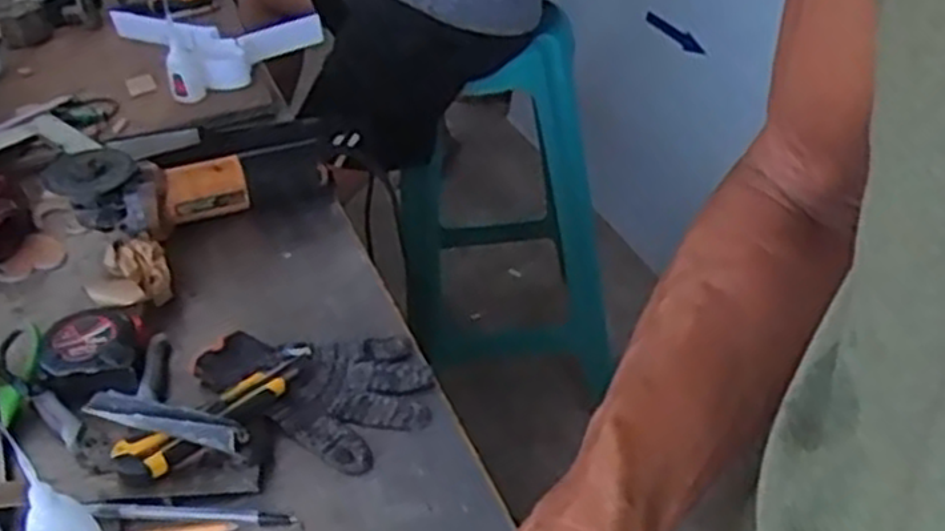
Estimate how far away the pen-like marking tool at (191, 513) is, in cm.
66.8
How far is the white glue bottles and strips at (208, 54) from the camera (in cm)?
131.8
